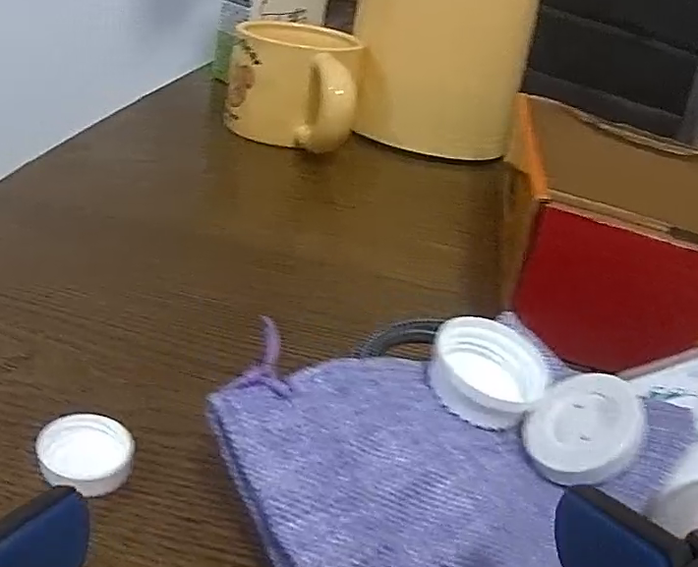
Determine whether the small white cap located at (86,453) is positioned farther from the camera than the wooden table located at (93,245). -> no
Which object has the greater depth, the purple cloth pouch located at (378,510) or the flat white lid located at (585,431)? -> flat white lid
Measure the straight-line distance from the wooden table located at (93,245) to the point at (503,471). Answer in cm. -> 23.0
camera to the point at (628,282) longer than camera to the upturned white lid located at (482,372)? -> yes
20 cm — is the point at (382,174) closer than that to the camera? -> no
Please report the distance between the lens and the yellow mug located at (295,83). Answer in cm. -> 48.9
